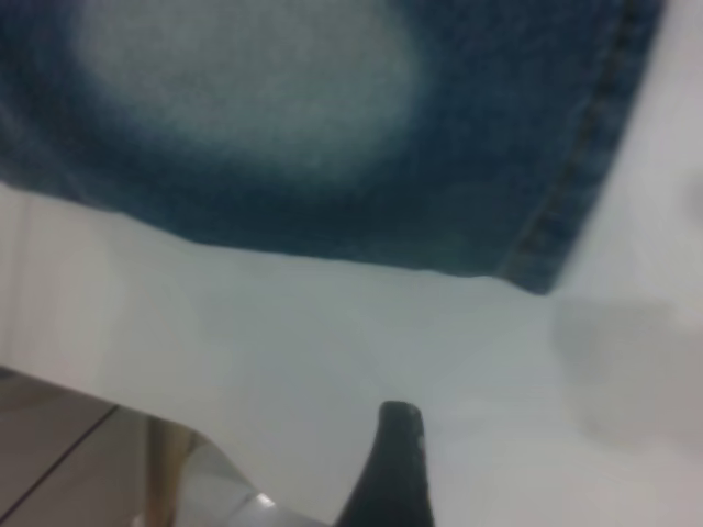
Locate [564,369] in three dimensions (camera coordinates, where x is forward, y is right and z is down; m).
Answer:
(0.265, 0.086, 0.040)

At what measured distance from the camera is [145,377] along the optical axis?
0.356 m

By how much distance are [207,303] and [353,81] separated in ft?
0.427

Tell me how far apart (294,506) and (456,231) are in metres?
0.154

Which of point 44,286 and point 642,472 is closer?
point 642,472

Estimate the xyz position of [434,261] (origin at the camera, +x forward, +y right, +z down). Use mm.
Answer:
(280, 37, -3)

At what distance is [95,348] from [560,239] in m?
0.253

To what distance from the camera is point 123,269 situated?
357 millimetres

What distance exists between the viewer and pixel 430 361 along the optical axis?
288 millimetres

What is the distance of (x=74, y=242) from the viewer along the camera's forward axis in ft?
1.215

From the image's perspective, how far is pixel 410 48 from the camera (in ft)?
0.933

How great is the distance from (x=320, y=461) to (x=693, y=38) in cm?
23.3

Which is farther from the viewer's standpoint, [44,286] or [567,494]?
[44,286]

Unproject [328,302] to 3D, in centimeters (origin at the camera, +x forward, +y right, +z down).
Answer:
(30.7, -0.8, 1.5)

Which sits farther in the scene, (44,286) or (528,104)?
(44,286)

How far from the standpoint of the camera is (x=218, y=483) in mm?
342

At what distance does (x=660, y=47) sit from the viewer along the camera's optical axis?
0.248 meters

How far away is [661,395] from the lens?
0.251m

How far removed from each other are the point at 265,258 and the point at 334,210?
0.145 ft

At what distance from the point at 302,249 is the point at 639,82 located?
0.152m

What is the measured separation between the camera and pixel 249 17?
312 mm
